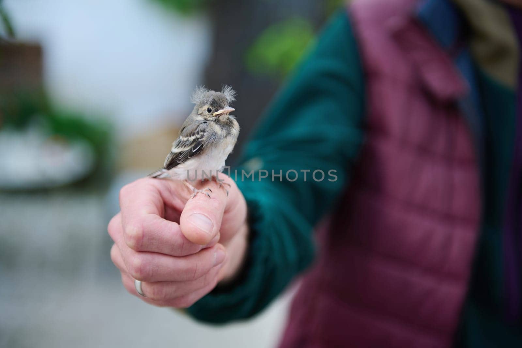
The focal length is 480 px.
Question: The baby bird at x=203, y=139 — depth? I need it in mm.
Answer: about 319 millimetres

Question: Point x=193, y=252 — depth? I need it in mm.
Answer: about 312 millimetres

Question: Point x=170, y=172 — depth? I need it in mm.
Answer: about 330 millimetres

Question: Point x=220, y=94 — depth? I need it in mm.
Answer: about 298 millimetres

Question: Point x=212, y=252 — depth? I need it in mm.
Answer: about 321 millimetres

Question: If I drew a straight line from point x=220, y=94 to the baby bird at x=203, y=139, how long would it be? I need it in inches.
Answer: about 1.4 inches

